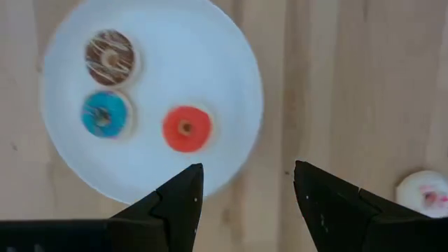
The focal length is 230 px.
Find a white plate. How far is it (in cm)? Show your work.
Pixel: (231, 77)
Opposite edges: (40, 102), (262, 102)
Size in pixels = 262 − 40 = 222 px
True size ≈ 20.4 cm
Depth = focal length × true size ÷ size in pixels = 230 × 20.4 ÷ 222 = 21.1 cm
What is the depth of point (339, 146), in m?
0.226
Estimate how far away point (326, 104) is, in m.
0.220
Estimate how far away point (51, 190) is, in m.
0.241
